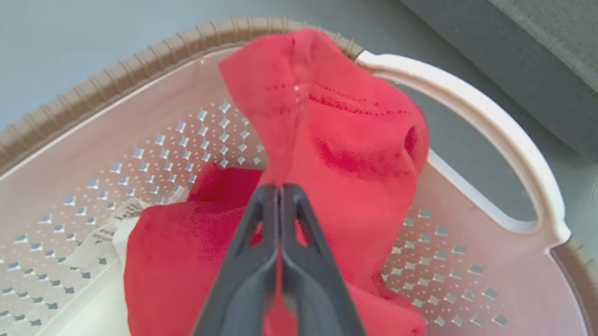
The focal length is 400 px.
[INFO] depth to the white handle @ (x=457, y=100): 0.157 m
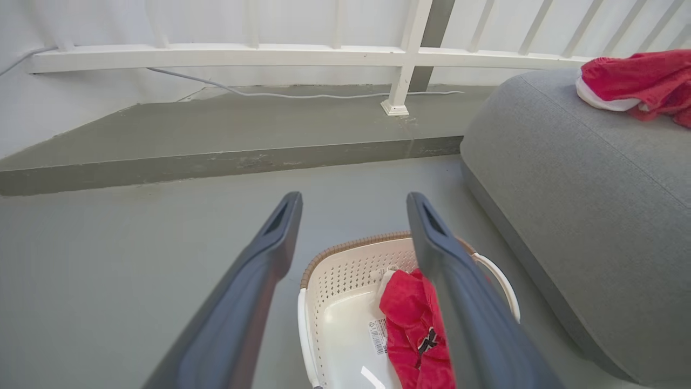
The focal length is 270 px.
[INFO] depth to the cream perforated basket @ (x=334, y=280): 0.454 m
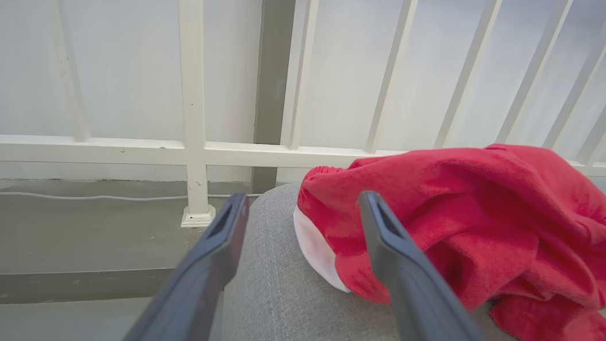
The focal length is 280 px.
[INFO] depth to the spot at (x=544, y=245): 0.124 m
